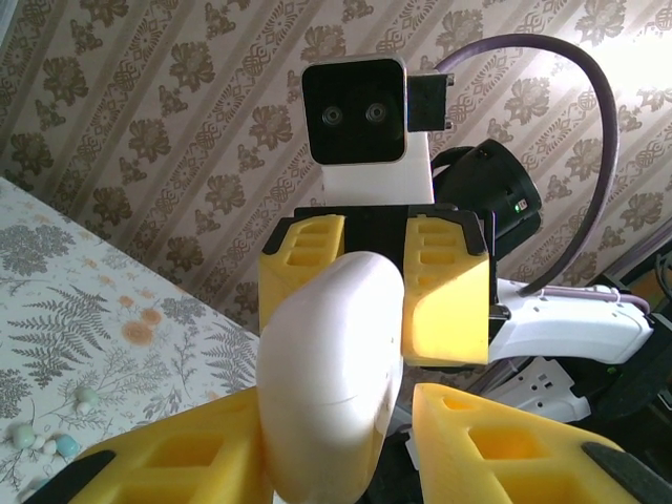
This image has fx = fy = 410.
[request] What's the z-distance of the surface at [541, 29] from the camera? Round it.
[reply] Depth: 23 inches.
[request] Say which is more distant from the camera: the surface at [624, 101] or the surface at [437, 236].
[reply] the surface at [624, 101]
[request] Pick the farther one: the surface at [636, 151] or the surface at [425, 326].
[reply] My answer is the surface at [636, 151].
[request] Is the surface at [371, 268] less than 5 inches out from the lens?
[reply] Yes
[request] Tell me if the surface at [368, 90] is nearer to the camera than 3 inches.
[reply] No
